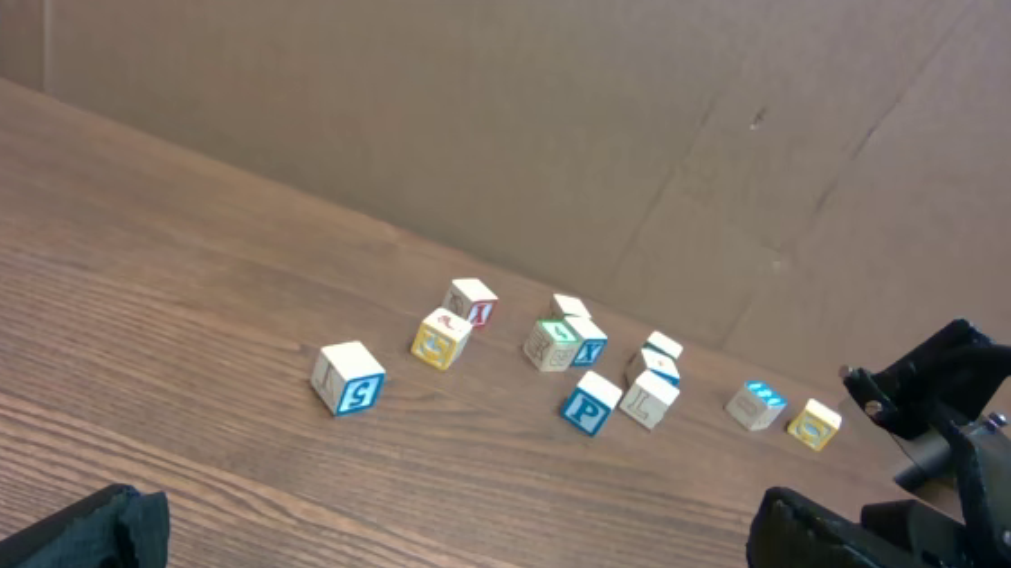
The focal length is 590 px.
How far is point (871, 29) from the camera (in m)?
0.492
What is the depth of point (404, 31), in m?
0.546
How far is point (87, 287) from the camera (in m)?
0.369
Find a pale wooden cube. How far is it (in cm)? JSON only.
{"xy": [348, 377], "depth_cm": 34.0}
